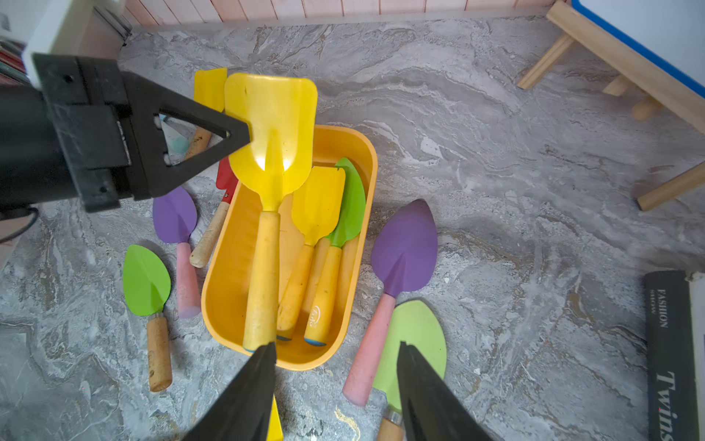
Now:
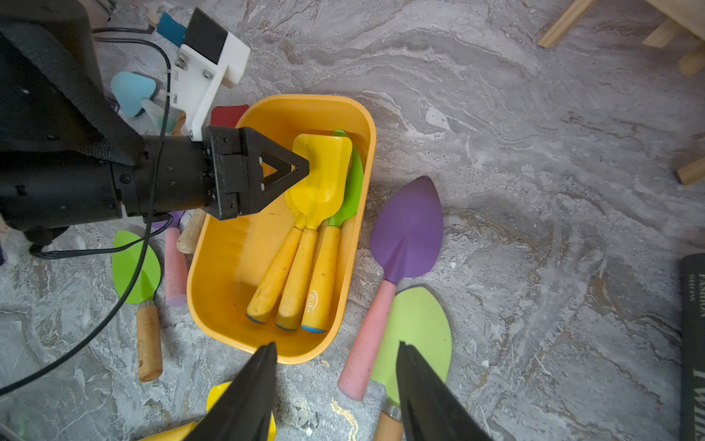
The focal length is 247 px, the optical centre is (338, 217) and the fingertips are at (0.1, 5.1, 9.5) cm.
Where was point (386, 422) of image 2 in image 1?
[387, 427]
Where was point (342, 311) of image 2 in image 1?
[346, 323]
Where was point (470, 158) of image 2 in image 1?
[460, 183]
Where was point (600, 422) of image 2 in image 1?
[579, 424]
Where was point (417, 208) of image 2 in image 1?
[413, 227]
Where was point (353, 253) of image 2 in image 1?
[356, 270]
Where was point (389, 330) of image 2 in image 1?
[389, 340]
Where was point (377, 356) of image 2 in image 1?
[379, 365]
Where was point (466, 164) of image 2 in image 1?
[457, 188]
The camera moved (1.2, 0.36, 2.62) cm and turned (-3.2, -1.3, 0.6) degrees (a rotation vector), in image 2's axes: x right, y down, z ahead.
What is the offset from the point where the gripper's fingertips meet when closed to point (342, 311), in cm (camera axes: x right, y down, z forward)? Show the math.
In image 1: (346, 323)
Lens distortion: small, but non-square pixels can throw off triangulation
Depth by eye ≈ 21.0 cm
Right of the camera ≈ 0.3 cm
Down from the camera ≈ 7.4 cm
From the fingertips = (right, down, depth) − fingertips = (0.3, 7.4, 21.0) − (0.1, 5.1, 9.5) = (0.2, 2.3, 11.5) cm
Between the fingers? no
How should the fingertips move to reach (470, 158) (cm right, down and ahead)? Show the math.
In image 1: (460, 183)
Lens distortion: small
Without the rotation = (460, 183) rotated by (3.2, 1.3, -0.6) degrees = (468, 167)
Shift in y = 167 − 158 = 9 px, too small to triangulate
Depth by eye ≈ 28.0 cm
Right of the camera ≈ 15.1 cm
Down from the camera ≈ -6.3 cm
From the fingertips = (right, down, depth) − fingertips = (15.1, -6.3, 28.0) − (0.1, 5.1, 9.5) = (15.0, -11.4, 18.5) cm
Between the fingers? no
